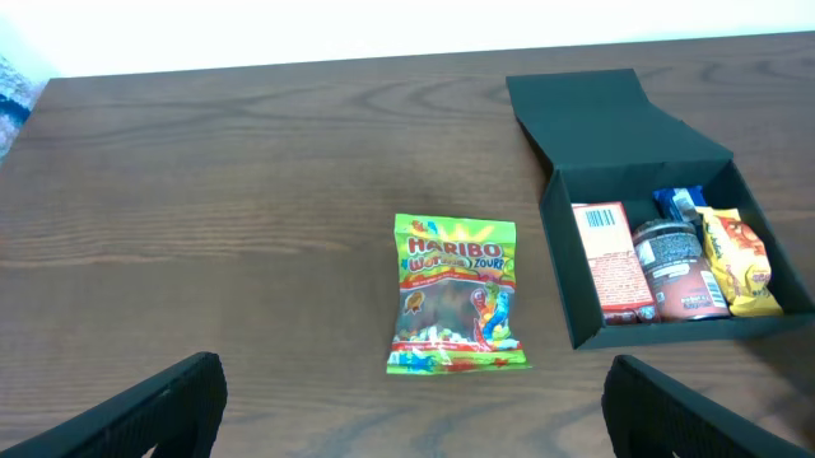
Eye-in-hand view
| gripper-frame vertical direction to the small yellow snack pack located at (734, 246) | down |
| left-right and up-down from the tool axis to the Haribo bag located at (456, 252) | 0.05 m to the right, 0.15 m down |
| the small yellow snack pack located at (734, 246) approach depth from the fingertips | 0.28 m |
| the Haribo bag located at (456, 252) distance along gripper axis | 0.33 m |
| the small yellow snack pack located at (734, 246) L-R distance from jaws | 0.32 m to the right |
